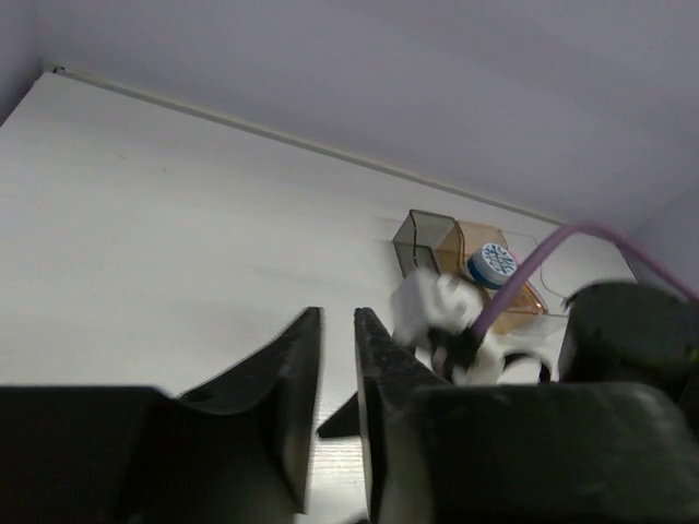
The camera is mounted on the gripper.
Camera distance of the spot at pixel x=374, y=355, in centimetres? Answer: I'd say 9.7 cm.
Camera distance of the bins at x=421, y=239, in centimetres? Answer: I'd say 65.7 cm.
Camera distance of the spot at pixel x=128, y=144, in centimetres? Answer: I'd say 56.3 cm.
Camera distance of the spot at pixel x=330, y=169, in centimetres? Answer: I'd say 70.6 cm.
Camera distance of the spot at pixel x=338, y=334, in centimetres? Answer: I'd say 50.9 cm.
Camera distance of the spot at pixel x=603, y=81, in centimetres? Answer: I'd say 69.6 cm.
